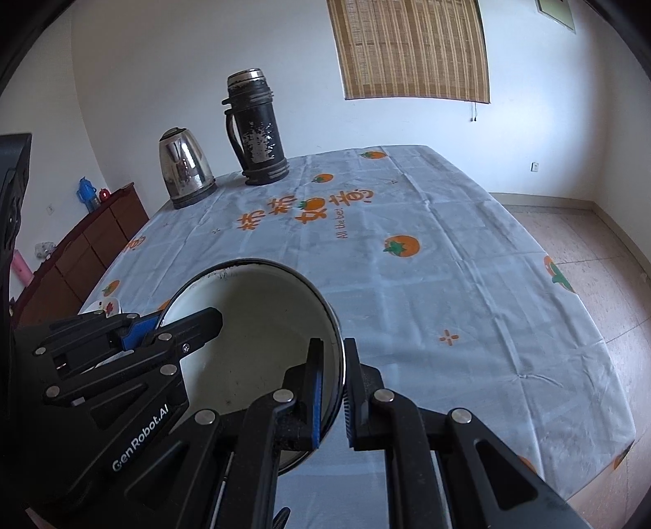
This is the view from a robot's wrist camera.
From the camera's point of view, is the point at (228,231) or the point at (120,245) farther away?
the point at (120,245)
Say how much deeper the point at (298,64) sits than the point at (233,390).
roughly 126.7 centimetres
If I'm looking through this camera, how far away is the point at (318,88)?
roughly 151.9 centimetres
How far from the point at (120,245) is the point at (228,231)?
roughly 217.5 centimetres
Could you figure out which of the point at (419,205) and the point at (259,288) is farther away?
the point at (419,205)
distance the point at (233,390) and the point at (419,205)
roughly 44.0 centimetres
